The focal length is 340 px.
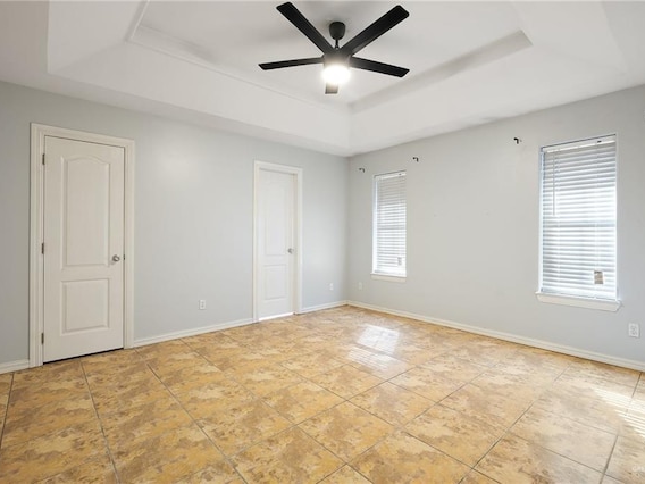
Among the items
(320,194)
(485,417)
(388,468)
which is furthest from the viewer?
(320,194)

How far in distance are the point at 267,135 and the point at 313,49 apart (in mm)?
1467

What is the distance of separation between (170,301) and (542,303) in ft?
13.9

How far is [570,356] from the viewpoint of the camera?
3.39m

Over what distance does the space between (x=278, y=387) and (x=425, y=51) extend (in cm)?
348

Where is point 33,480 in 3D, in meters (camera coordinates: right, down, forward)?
(-1.46, 1.21, 1.76)

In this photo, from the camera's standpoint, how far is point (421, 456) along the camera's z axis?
187cm

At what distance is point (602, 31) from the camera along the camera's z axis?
230cm

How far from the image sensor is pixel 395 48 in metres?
3.33

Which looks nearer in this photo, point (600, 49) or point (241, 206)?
point (600, 49)

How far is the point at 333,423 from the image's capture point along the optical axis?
7.27 feet

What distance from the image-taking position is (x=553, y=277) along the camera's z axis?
3.60m

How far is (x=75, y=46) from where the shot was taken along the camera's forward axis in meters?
2.73

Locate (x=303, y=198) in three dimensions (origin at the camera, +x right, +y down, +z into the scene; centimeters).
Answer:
(-29, -69, 531)

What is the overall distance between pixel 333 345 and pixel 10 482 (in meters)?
2.64

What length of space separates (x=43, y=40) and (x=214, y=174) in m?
2.06

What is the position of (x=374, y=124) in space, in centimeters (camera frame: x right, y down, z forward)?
(75, -169, 479)

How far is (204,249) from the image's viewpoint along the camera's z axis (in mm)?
4317

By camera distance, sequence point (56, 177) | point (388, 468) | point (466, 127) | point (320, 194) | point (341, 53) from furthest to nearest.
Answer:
point (320, 194) → point (466, 127) → point (56, 177) → point (341, 53) → point (388, 468)

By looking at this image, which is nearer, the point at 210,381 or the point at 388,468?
the point at 388,468

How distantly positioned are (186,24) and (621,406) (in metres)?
4.65

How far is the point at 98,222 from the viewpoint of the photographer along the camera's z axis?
11.7 feet

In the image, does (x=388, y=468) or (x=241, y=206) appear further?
(x=241, y=206)
